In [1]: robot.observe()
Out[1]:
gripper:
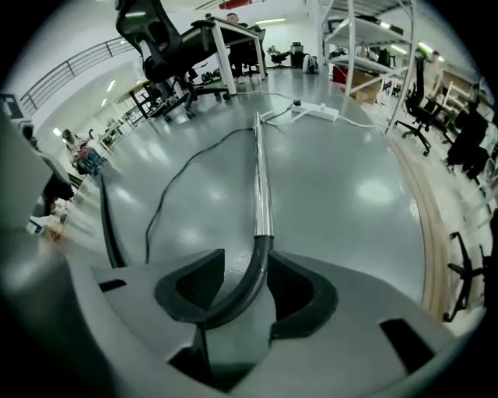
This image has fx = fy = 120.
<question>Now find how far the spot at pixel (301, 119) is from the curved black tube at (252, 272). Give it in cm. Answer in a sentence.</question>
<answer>From the curved black tube at (252, 272) to the spot at pixel (301, 119) it is 59.4 centimeters.</answer>
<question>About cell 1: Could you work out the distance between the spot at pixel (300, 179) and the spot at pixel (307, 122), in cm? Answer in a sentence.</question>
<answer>A string stretched from the spot at pixel (300, 179) to the spot at pixel (307, 122) would measure 33.8 centimeters.</answer>
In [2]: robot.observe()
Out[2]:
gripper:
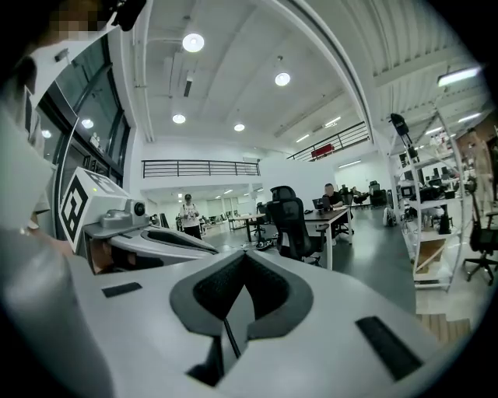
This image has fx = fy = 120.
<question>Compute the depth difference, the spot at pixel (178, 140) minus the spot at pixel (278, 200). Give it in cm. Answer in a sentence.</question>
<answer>The spot at pixel (178, 140) is more remote from the camera than the spot at pixel (278, 200) by 400.8 centimeters.</answer>
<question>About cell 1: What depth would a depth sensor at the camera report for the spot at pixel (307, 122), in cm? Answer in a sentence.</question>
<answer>The depth at the spot at pixel (307, 122) is 43.0 centimeters.</answer>
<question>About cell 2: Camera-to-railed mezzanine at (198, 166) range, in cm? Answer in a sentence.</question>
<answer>The railed mezzanine at (198, 166) is at a depth of 561.6 centimeters.</answer>
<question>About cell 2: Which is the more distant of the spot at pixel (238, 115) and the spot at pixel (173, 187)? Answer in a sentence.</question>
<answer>In terms of distance to the camera, between the spot at pixel (238, 115) and the spot at pixel (173, 187) the larger belongs to the spot at pixel (238, 115).</answer>
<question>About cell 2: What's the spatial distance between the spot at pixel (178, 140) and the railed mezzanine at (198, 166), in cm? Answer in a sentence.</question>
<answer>The vector from the spot at pixel (178, 140) to the railed mezzanine at (198, 166) has a length of 179.5 centimeters.</answer>
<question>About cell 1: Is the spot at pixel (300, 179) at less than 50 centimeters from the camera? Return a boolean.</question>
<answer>True</answer>
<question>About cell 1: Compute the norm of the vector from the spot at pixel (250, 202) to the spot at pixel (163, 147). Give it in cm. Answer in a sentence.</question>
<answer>A straight line from the spot at pixel (250, 202) to the spot at pixel (163, 147) would be 65.5 centimeters long.</answer>
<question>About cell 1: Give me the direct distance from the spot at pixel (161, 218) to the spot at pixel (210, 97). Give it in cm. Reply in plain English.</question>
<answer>Straight-line distance, the spot at pixel (161, 218) to the spot at pixel (210, 97): 148.1 centimeters.</answer>
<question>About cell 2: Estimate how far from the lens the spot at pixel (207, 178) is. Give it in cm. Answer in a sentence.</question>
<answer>The distance from the camera to the spot at pixel (207, 178) is 563.4 centimeters.</answer>
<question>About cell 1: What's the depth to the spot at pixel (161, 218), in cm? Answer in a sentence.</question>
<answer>Relative to the camera, the spot at pixel (161, 218) sits at a depth of 30.6 centimeters.</answer>
